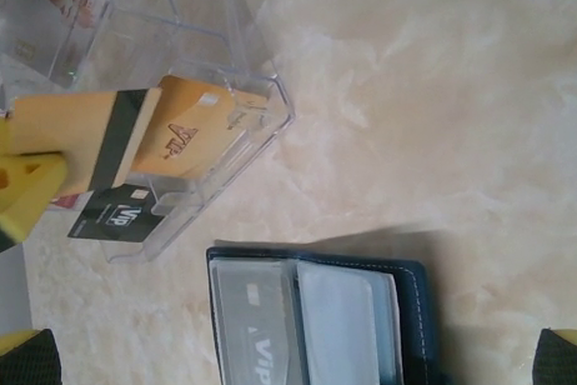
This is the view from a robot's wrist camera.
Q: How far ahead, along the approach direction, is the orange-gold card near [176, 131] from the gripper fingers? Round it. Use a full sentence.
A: Moving straight along its axis, the tool tip reaches the level of the orange-gold card near [176, 131] after 7 in.
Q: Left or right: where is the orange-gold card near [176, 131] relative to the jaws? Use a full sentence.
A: To bring the tool in line with the orange-gold card near [176, 131], nudge it left.
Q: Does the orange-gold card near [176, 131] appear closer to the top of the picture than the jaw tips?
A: Yes.
